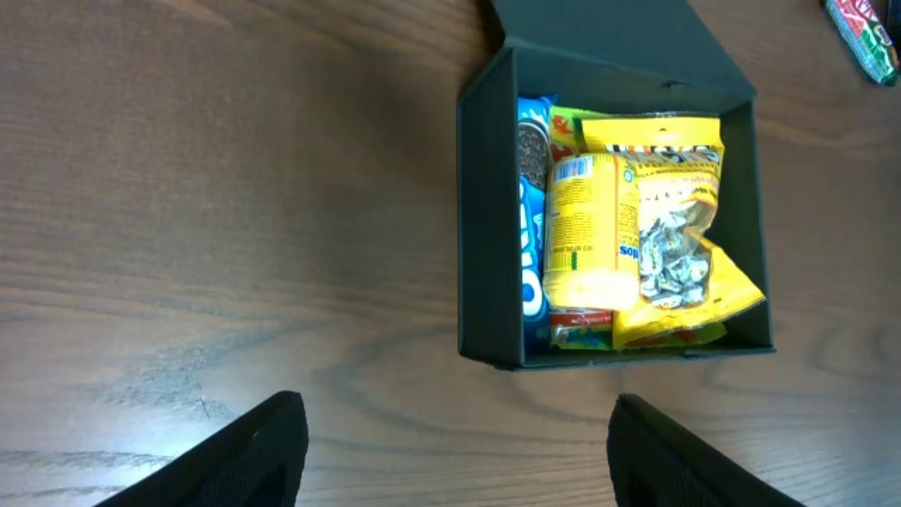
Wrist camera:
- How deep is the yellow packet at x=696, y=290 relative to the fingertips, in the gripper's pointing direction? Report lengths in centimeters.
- around 19.7 cm
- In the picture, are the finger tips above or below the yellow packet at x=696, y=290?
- below
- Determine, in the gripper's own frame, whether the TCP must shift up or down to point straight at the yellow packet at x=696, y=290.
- down
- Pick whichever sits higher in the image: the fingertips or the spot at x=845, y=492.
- the fingertips
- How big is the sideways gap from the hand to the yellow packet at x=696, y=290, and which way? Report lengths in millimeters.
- 164 mm right
